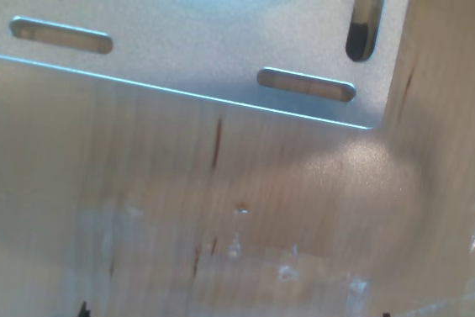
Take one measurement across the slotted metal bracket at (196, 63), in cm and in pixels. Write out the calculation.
True size ≈ 10.9 cm
Opposite edges: (44, 63), (394, 63)
Size in pixels = 394 − 44 = 350 px
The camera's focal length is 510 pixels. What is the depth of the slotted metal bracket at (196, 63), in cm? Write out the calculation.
Distance = focal length × true size / size in pixels = 510 × 10.9 / 350 = 15.9 cm
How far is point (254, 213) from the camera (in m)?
0.173
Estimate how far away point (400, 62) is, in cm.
16.7
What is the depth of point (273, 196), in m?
0.172
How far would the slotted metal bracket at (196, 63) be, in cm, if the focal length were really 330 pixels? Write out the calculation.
Distance = focal length × true size / size in pixels = 330 × 10.9 / 350 = 10.3 cm
